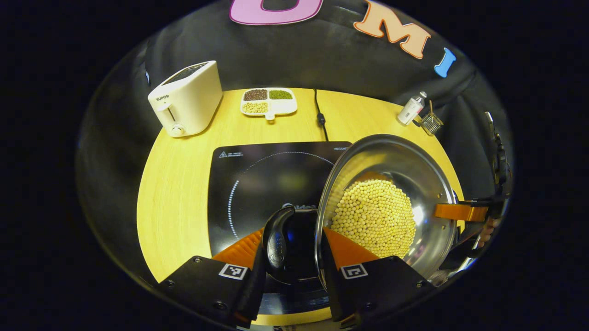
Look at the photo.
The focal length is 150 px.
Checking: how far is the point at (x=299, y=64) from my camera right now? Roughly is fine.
about 14 in
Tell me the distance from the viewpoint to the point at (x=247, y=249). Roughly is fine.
about 4 in
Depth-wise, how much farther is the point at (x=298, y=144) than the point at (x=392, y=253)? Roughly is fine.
about 4 in
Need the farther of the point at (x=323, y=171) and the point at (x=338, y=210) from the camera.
the point at (x=323, y=171)
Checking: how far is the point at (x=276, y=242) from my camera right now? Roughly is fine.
about 4 in
